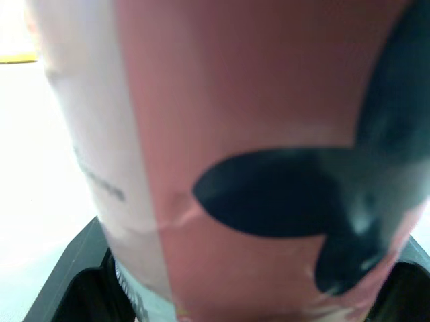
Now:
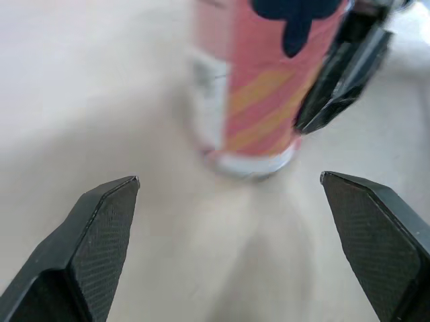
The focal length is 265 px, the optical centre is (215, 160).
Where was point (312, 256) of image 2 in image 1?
out of view
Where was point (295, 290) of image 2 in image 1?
out of view
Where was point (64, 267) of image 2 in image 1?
on the gripper
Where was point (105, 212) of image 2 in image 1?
on the gripper
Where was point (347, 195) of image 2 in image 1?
on the gripper
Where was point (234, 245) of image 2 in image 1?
out of view
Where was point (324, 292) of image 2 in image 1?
out of view
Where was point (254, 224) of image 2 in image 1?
out of view
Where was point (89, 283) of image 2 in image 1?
on the gripper
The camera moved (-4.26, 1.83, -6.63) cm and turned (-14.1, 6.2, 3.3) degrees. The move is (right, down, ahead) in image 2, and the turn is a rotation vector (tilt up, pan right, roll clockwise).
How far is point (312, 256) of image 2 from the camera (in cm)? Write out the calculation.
In image 1: out of view, so can't triangulate
Depth by eye ≈ 12.0 cm
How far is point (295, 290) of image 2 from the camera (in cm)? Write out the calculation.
In image 1: out of view, so can't triangulate
Depth by eye ≈ 11.0 cm
